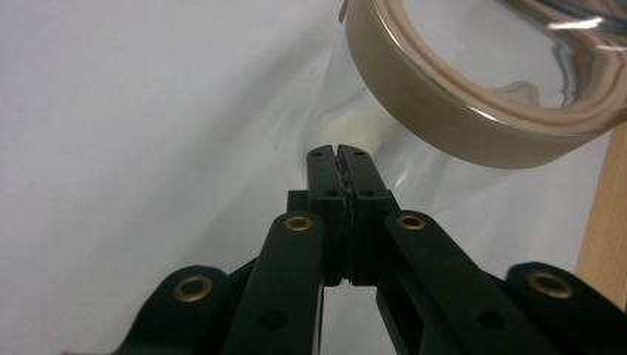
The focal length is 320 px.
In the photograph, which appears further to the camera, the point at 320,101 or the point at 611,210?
the point at 611,210

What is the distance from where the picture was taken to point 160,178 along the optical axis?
141 millimetres

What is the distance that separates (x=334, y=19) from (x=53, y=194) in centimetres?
17.5

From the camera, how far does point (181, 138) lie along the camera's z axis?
150 millimetres

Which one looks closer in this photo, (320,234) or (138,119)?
(320,234)

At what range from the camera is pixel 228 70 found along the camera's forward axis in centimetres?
16.9

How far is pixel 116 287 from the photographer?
12.2 centimetres

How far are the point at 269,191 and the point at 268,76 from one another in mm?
66

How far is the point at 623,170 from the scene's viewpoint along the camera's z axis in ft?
0.68

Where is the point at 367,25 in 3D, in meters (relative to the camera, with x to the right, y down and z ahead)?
(0.017, -0.046, 0.096)

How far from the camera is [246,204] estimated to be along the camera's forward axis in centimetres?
14.5

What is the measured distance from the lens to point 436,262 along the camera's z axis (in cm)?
6.2

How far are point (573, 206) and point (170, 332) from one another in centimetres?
21.9

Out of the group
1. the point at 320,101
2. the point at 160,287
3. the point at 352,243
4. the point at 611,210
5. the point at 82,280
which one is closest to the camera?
the point at 160,287

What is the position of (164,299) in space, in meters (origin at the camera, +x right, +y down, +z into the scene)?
(-0.026, 0.022, 0.056)

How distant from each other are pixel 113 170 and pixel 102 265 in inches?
1.57

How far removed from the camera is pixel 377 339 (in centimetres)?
13.5

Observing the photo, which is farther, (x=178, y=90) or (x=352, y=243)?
(x=178, y=90)

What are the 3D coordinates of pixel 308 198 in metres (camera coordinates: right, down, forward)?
(-0.001, 0.006, 0.087)

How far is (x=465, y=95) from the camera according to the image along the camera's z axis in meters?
0.09

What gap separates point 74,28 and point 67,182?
0.273ft

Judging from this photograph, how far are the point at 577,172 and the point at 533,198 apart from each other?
44mm

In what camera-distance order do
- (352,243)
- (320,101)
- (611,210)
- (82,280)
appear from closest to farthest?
(352,243), (82,280), (320,101), (611,210)
